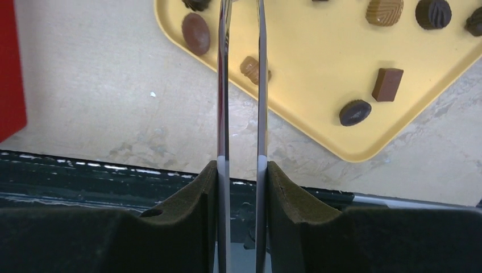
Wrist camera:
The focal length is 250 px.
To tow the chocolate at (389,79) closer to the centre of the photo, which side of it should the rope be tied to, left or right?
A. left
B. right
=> A
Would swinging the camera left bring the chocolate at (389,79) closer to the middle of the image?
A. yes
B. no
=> B
